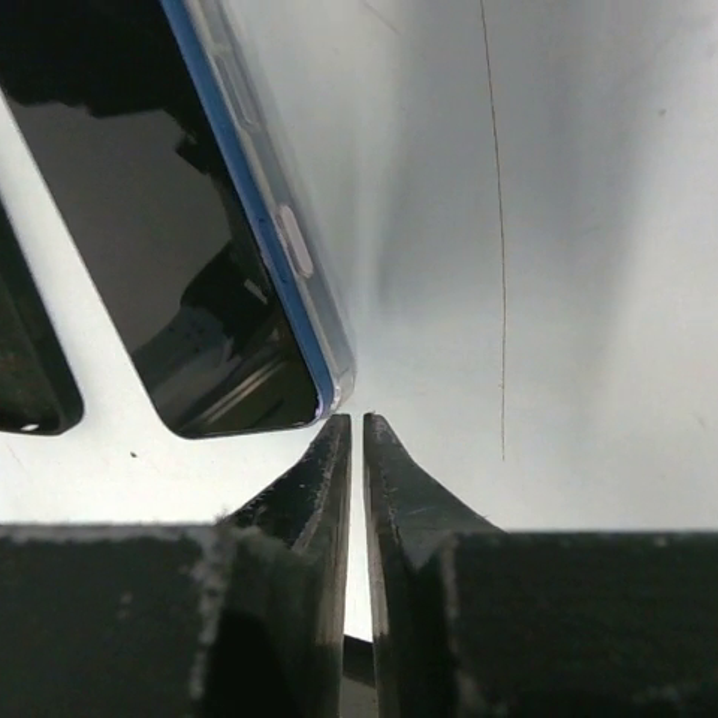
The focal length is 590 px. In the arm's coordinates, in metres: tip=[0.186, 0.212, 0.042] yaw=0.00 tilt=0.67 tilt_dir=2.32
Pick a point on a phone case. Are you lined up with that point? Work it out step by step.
Phone case: pixel (207, 38)
Going straight down, the gripper lands at: (398, 375)
Offset right in the picture: about -0.045 m
Offset up in the picture: about 0.089 m
Picture right, in the arm's axes = (cos(yaw), sin(yaw)) = (cos(0.00), sin(0.00)) = (1.000, 0.000)
Picture up, in the arm's axes = (-sin(yaw), cos(yaw)) = (0.000, 1.000)
Move = offset right * picture right + offset up * picture up = -0.045 * (1.000, 0.000) + 0.089 * (0.000, 1.000) = (-0.045, 0.089) m
New position = tip + move = (0.186, 0.212) + (-0.045, 0.089) = (0.141, 0.301) m
Length of the move = sqrt((-0.045)^2 + 0.089^2) = 0.100 m
Lined up (within 0.02 m)? 0.100 >= 0.02, so no
